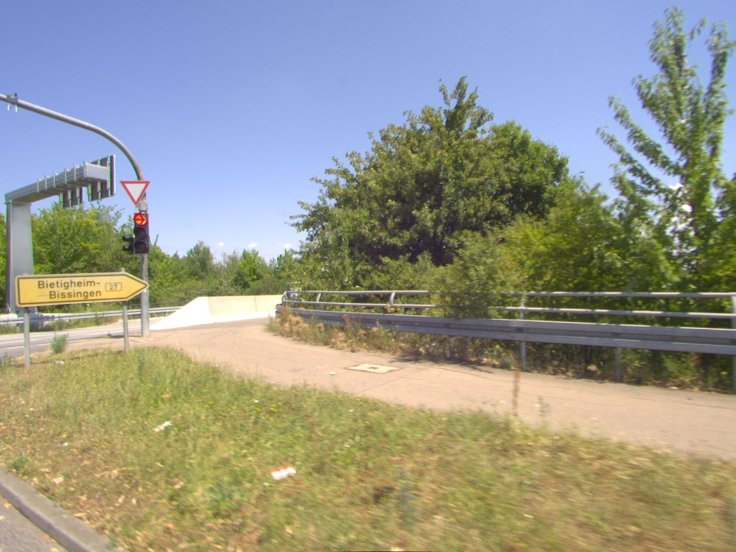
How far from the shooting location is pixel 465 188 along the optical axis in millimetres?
11930

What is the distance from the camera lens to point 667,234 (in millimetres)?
6720

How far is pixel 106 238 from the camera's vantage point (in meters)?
35.4

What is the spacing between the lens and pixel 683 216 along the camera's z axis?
6.66 meters

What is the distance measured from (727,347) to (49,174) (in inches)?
1184

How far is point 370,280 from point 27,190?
25.3 m

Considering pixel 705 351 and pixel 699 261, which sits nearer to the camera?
pixel 705 351

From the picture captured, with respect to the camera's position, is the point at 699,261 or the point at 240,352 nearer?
the point at 699,261

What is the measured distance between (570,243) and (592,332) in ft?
5.32

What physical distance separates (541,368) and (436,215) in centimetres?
523

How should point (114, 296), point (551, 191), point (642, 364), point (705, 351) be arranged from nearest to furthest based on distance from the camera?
point (705, 351), point (642, 364), point (114, 296), point (551, 191)

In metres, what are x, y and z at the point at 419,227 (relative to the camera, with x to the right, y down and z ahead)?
(1.34, -1.18, 11.60)

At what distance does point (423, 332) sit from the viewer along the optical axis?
26.3 ft

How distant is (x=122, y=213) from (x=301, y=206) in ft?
110

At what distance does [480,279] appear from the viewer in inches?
288

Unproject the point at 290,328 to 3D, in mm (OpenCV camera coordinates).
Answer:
(-1880, 1228, 11109)

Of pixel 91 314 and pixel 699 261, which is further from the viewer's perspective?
pixel 91 314

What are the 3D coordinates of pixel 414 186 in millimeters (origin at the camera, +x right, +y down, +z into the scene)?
(1196, -2213, 11617)

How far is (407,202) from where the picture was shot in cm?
1325

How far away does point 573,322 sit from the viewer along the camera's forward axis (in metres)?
7.09

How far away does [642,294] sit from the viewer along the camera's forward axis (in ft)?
20.0

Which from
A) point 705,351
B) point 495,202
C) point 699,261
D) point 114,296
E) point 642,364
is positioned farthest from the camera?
point 495,202

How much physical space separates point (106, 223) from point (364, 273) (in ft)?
117
